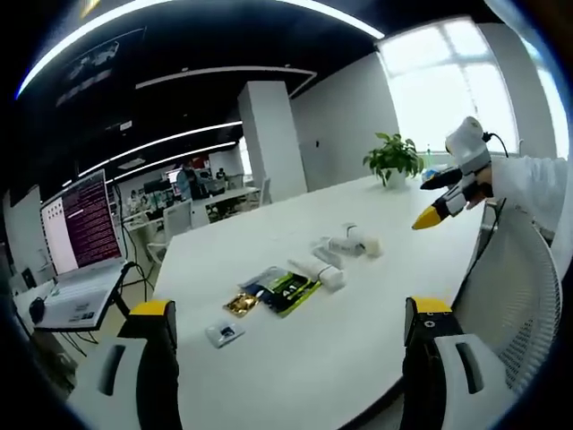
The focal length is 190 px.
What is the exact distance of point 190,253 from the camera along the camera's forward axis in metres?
0.708

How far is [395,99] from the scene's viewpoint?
2.062m

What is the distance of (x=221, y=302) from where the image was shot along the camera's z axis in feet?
1.235

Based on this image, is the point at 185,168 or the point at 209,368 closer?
the point at 209,368

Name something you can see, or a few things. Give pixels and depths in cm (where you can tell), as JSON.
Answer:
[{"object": "gold packet", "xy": [242, 304], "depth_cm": 36.1}, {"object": "white table", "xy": [358, 358], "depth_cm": 19.3}, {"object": "white sleeve", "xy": [537, 184]}, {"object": "white mesh chair", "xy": [515, 296]}, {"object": "laptop", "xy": [81, 242]}, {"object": "potted plant", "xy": [394, 159], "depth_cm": 97.0}]

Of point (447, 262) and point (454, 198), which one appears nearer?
point (454, 198)

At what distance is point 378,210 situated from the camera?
749 millimetres

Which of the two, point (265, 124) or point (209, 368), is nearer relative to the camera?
point (209, 368)

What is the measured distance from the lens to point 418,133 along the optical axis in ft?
6.505

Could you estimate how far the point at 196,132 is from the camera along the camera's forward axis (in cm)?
452.4

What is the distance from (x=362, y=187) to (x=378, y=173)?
0.613ft

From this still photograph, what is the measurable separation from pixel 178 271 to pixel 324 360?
1.831 feet

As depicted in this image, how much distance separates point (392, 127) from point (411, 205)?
7.334 feet

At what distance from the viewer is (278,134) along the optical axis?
3.183 meters

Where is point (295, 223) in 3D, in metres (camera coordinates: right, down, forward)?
(0.021, 0.035, 0.807)

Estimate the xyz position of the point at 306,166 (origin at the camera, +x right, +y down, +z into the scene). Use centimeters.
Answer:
(37.3, -116.4, 440.3)

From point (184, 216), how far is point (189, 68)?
2.095 metres

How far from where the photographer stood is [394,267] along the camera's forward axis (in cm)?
36.9
